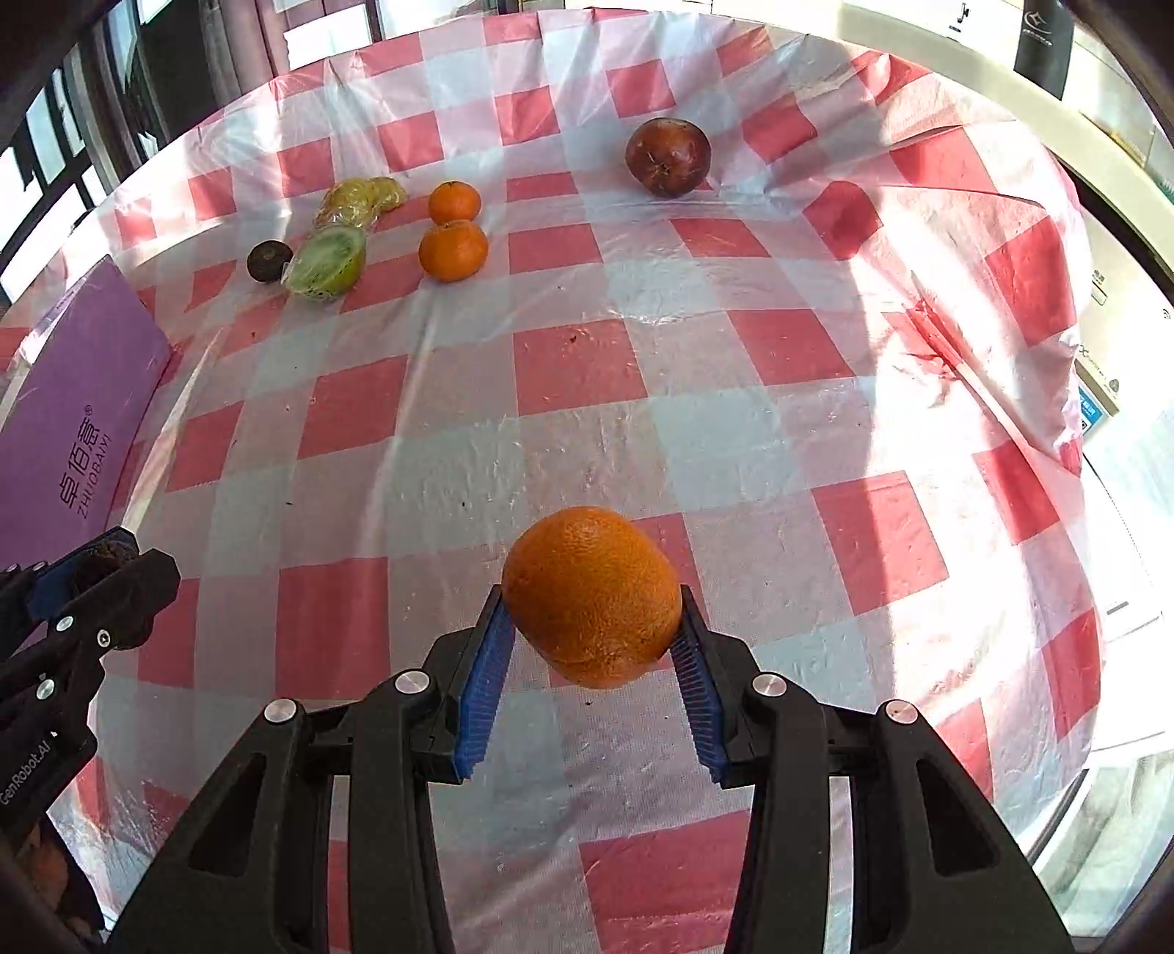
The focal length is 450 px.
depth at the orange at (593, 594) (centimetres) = 9.1
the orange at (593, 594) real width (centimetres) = 4.2
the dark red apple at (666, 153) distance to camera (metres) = 0.252
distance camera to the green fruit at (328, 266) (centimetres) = 22.2
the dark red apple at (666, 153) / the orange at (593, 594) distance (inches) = 12.2
